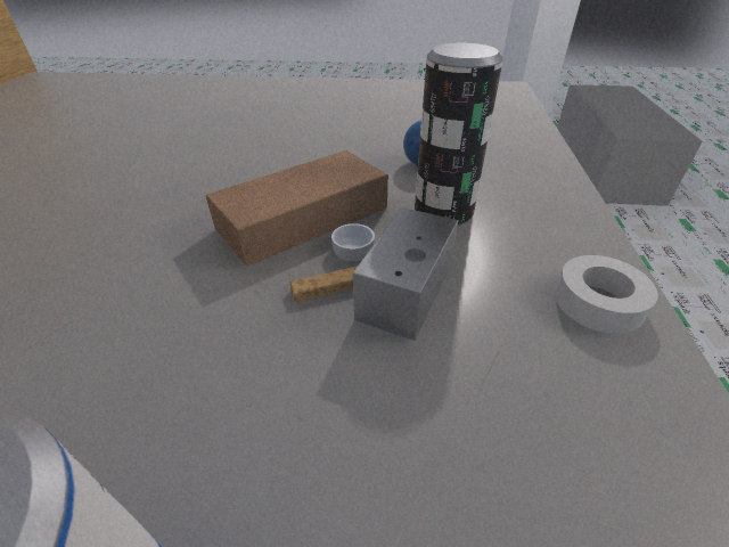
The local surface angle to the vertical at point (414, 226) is 90°.
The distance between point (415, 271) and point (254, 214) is 0.138 m.
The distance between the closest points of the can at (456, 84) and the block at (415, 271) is 0.044 m.
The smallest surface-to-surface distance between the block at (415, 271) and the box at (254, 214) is 0.057 m.
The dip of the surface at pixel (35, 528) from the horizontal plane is 45°.
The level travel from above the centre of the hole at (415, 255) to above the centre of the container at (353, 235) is 0.074 m.
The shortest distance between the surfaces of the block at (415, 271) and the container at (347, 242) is 0.017 m.
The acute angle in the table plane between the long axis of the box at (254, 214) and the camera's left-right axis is 37°.
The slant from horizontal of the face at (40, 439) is 45°.
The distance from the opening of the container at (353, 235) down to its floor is 0.011 m.
